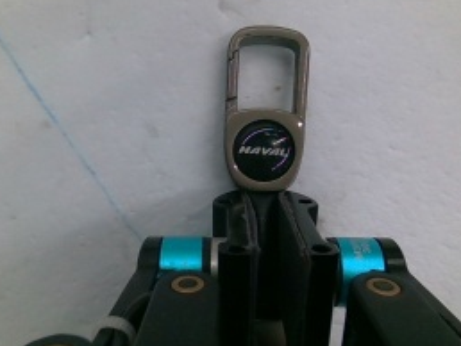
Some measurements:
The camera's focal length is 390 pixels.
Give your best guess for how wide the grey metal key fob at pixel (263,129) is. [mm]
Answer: I'd put it at 22 millimetres.
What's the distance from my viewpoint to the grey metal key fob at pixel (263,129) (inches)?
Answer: 3.2 inches from the camera.
